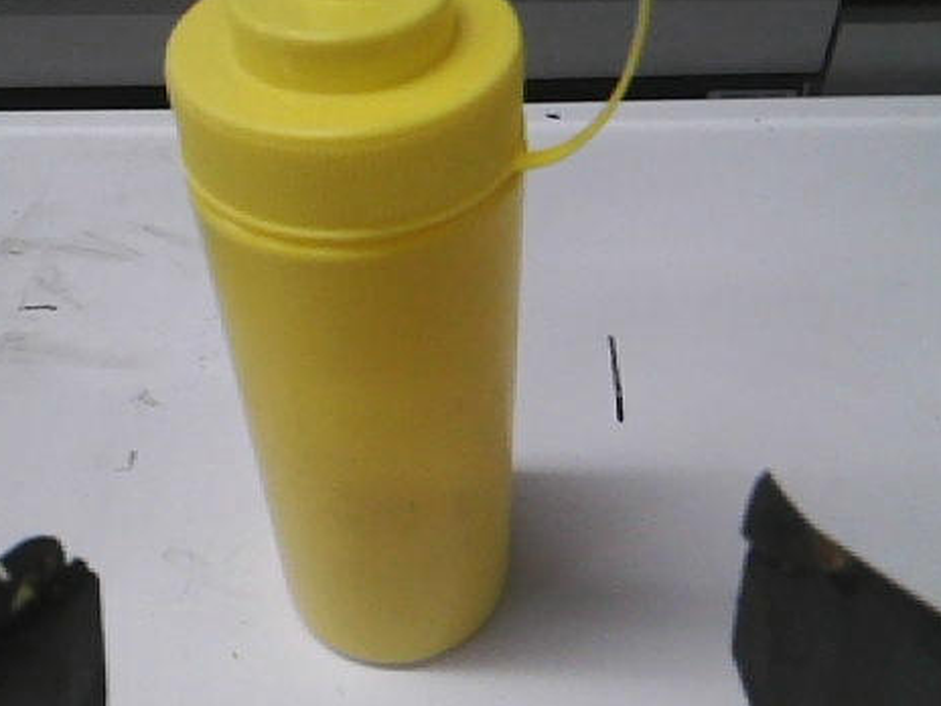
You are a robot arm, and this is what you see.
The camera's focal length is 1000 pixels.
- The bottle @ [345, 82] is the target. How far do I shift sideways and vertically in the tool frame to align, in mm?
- left: 10 millimeters, up: 52 millimeters
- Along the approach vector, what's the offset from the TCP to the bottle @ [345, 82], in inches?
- 2.3 inches
